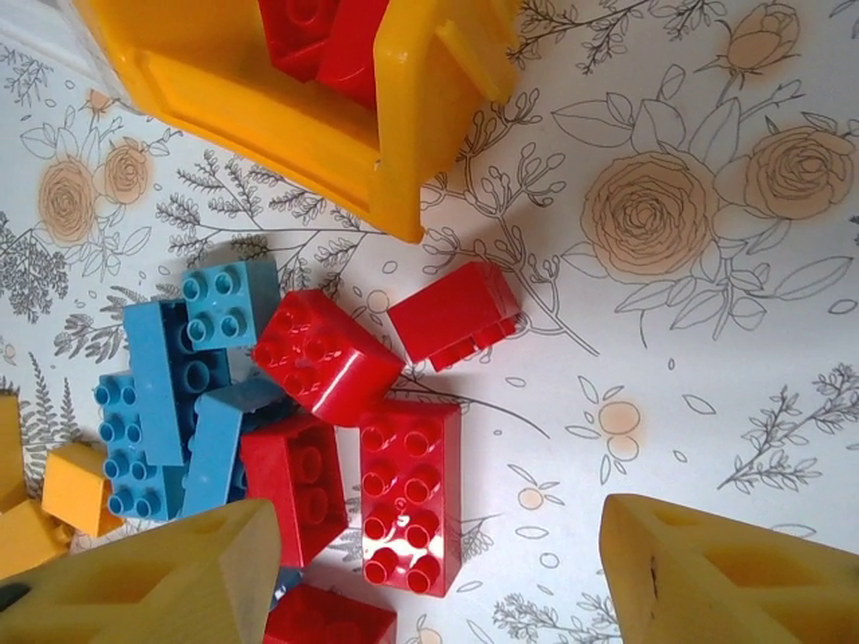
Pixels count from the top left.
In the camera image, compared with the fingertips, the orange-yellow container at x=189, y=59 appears higher.
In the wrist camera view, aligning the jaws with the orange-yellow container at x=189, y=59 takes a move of 0.08 meters to the left and 0.08 meters up.
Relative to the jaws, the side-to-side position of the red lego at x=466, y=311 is 0.01 meters to the right.
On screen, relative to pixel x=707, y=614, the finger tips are higher.
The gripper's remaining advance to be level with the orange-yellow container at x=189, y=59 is 0.13 meters.
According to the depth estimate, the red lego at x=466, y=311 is 0.15 meters from the camera.
